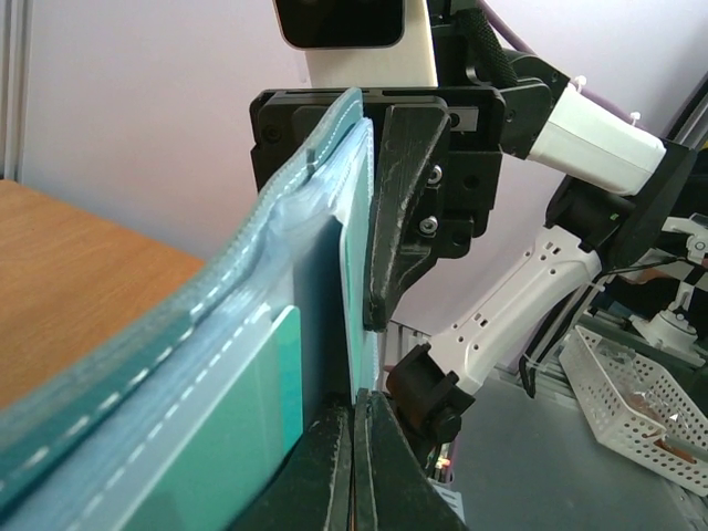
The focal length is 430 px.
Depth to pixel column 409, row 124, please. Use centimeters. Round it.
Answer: 14 cm or so.
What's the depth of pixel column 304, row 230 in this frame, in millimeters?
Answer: 77 mm, roughly.
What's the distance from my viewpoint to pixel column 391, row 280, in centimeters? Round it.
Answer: Its depth is about 12 cm.
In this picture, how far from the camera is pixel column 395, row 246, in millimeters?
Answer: Pixel column 395, row 246 sits about 120 mm away.
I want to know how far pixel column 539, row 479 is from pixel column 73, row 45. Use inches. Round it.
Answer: My estimate is 37 in.
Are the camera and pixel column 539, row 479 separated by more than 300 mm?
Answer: yes
